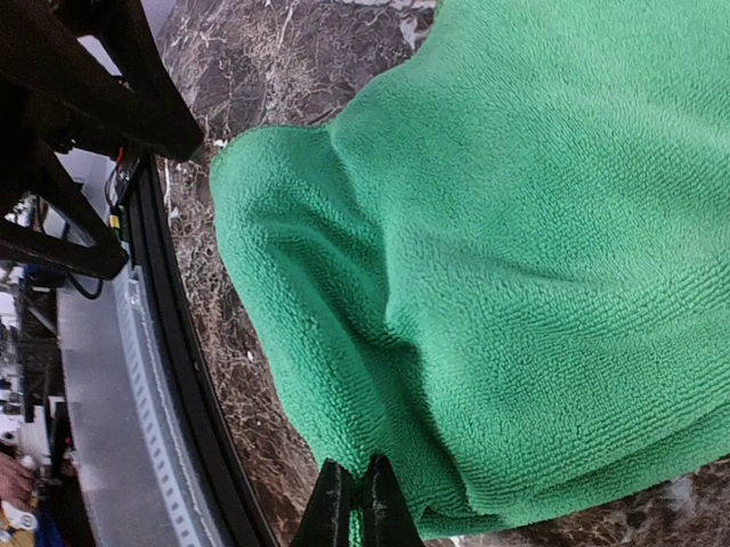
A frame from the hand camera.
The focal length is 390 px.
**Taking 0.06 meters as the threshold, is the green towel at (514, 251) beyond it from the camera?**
Yes

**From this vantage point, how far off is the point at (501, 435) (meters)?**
I'd say 0.085 meters.

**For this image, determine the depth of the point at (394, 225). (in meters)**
0.116 meters, roughly.

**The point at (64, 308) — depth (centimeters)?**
Roughly 59.6 centimeters.

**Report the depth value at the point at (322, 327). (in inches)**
3.9 inches.

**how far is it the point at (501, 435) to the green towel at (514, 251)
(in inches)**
Close to 1.8 inches.

